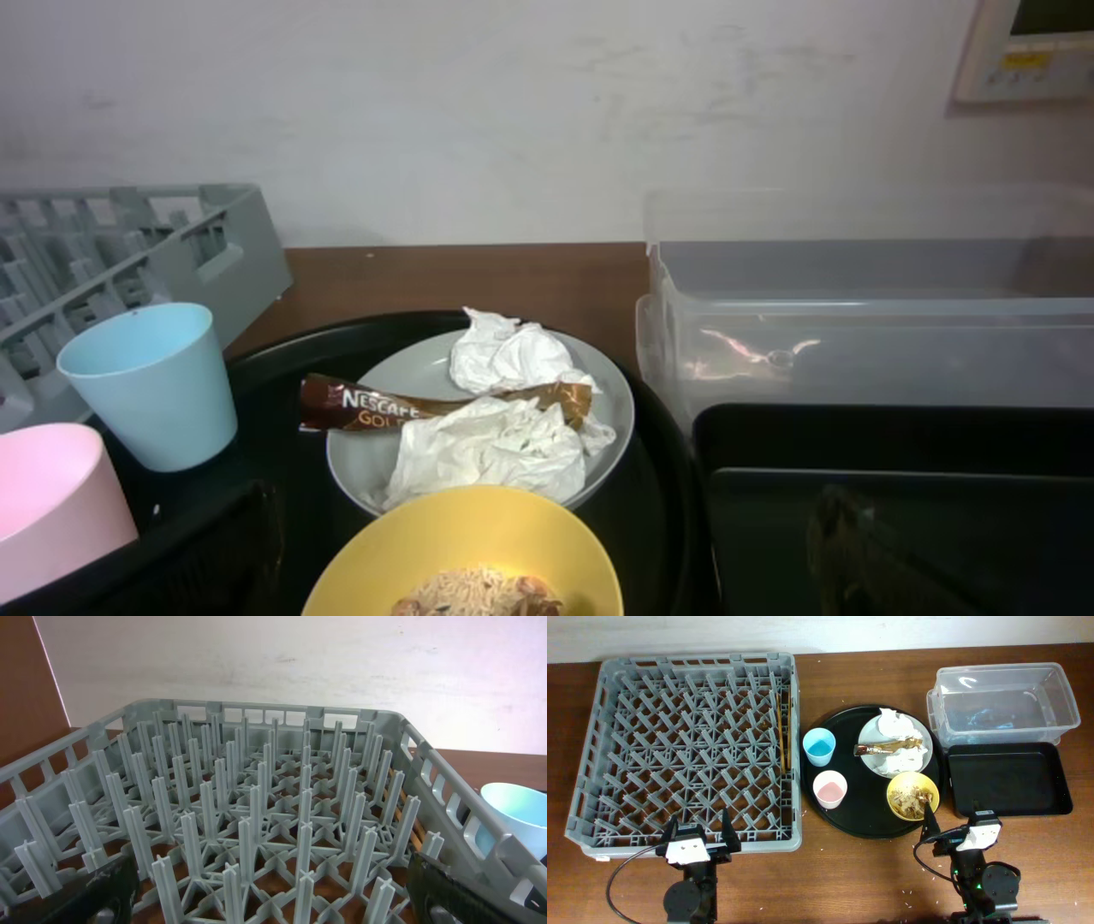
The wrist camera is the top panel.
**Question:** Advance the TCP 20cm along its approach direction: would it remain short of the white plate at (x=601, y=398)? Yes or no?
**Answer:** Yes.

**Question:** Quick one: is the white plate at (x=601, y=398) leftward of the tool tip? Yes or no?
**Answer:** No.

